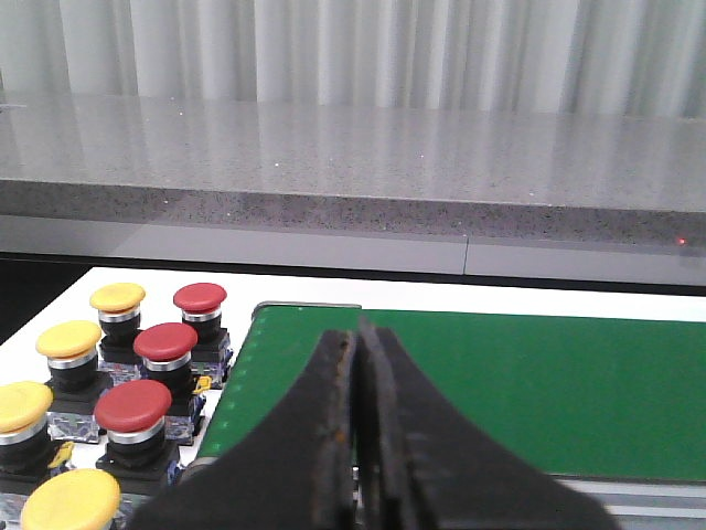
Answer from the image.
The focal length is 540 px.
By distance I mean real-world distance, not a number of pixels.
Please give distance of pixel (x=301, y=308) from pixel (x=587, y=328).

Around 20.2cm

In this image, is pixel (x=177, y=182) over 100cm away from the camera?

Nope

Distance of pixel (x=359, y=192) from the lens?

Around 57.2cm

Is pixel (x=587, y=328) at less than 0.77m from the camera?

Yep

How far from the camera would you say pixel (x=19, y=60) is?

Around 112.4cm

